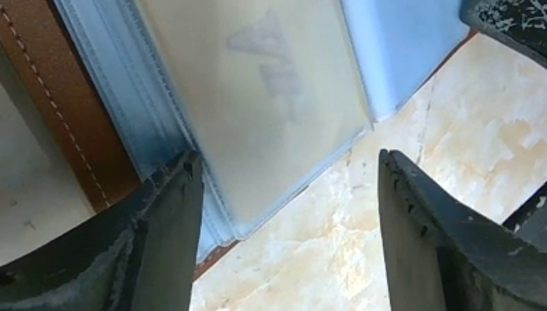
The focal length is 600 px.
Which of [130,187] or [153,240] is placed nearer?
[153,240]

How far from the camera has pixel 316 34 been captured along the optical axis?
0.532 ft

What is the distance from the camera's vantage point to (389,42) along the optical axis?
0.182 meters

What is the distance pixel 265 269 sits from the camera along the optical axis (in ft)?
0.630

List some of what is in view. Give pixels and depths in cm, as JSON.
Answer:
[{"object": "gold-tan credit card", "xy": [245, 31], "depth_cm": 14.6}]

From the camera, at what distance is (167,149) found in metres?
0.144

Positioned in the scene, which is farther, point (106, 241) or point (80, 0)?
point (80, 0)

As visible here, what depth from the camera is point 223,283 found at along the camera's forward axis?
0.182 meters

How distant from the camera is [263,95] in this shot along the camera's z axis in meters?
0.156

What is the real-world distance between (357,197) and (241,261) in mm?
50

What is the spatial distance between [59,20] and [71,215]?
0.156 ft

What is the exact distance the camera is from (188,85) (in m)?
0.141

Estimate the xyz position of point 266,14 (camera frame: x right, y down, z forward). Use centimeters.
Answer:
(-0.2, -3.5, 14.9)

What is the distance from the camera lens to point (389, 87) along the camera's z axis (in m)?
0.189

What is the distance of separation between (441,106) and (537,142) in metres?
0.091

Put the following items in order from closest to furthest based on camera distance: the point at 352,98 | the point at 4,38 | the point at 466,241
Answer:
the point at 466,241
the point at 4,38
the point at 352,98

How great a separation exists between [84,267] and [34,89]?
0.057 m

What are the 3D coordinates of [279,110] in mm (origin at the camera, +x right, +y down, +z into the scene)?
(2, -12, 162)
